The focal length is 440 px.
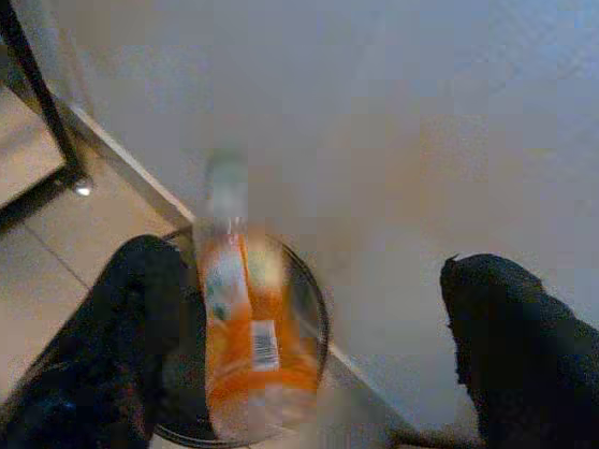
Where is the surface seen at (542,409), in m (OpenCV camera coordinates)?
(0.036, 0.028, 0.066)

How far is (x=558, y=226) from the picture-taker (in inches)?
10.56

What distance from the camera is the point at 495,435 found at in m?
0.08

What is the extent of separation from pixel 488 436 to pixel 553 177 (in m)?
0.21

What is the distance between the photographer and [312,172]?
0.40m

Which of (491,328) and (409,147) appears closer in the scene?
(491,328)

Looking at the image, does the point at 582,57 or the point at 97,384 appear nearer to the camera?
the point at 97,384

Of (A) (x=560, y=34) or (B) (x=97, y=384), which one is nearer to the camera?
(B) (x=97, y=384)

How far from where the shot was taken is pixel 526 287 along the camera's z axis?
79 millimetres

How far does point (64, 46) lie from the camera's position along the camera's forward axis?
0.59 m

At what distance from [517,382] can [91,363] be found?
0.07 m

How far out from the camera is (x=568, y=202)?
10.00 inches

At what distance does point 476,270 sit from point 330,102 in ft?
0.83

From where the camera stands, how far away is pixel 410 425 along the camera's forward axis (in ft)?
2.21

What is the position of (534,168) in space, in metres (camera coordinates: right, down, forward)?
(0.134, -0.032, 0.254)

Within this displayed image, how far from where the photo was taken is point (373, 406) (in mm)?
710

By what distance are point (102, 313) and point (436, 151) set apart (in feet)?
0.86
